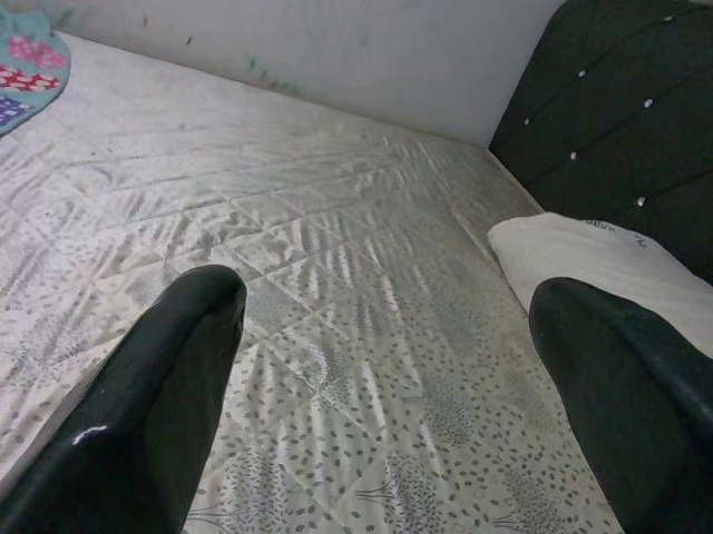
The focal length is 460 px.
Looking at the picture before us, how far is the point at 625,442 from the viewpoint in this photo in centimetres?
7.2

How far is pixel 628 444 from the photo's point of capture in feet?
0.233

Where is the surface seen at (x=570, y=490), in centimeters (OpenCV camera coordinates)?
(24.9, 26.6, 53.7)

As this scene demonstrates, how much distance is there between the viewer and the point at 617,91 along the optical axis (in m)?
1.108

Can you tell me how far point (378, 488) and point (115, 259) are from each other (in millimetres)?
444

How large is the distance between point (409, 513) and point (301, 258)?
0.416 m

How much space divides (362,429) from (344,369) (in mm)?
86

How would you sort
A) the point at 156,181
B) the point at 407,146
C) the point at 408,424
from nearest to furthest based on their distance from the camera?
the point at 408,424
the point at 156,181
the point at 407,146

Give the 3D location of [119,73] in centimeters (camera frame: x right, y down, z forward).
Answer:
(-60.7, -48.5, 112.9)

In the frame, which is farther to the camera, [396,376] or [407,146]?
[407,146]

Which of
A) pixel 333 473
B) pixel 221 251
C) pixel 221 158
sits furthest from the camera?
pixel 221 158

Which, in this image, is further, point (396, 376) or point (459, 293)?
point (459, 293)

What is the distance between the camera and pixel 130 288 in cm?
57.3

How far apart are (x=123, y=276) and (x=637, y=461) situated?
0.624m

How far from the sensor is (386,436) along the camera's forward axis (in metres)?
0.512

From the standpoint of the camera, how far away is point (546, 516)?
49.6 cm

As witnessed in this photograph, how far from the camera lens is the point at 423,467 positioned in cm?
49.6

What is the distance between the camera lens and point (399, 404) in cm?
55.8

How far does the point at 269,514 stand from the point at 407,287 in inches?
17.29

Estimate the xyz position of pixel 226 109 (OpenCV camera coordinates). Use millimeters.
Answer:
(-346, -404, 1157)

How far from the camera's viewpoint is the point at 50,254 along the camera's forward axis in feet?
1.894

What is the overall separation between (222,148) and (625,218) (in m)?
0.918

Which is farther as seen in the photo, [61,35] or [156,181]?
[61,35]
